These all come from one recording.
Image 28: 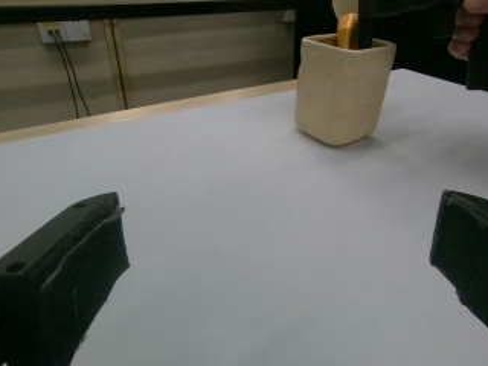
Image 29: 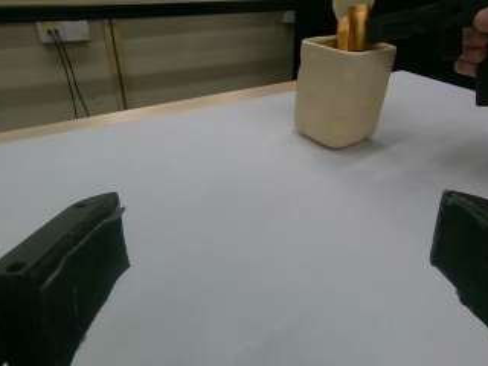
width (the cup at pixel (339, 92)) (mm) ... 99
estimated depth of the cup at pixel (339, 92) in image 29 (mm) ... 342
